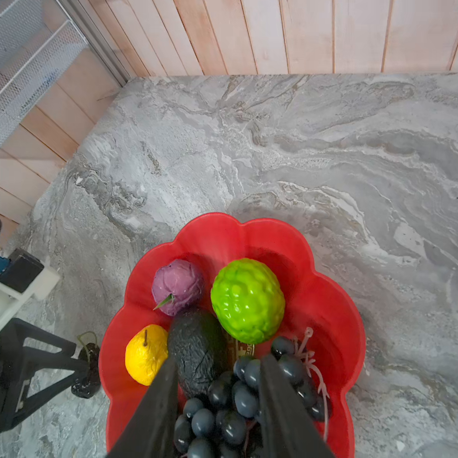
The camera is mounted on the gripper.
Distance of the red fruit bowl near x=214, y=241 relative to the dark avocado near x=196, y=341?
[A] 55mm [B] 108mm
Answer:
B
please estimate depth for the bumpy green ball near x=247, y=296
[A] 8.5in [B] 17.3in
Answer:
A
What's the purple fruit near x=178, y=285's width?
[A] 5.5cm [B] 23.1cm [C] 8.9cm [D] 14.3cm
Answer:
A
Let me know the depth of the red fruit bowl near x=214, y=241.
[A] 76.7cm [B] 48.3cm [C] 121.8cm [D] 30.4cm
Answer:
D
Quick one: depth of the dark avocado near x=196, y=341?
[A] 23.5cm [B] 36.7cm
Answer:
A
